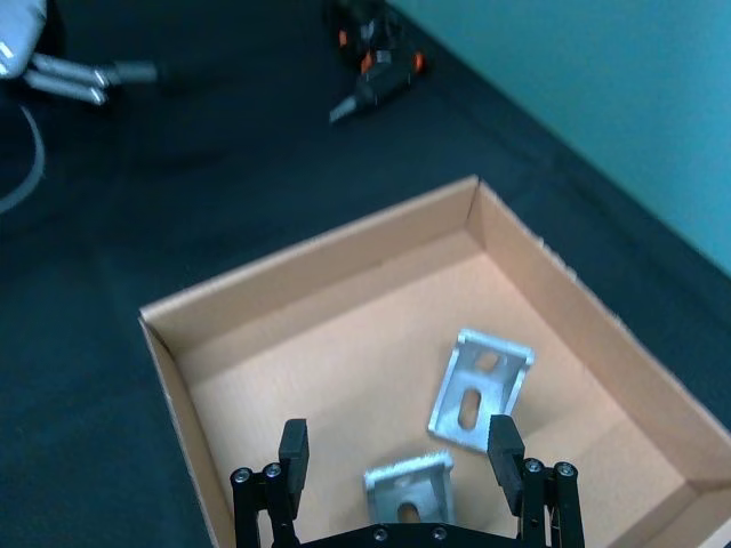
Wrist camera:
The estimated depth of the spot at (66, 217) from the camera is 0.29 metres.
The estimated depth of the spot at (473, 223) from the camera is 0.29 metres.
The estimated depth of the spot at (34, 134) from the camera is 0.34 metres.
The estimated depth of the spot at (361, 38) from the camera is 0.37 metres.
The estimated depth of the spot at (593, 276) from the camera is 0.28 metres.
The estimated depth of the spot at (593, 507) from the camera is 0.21 metres.
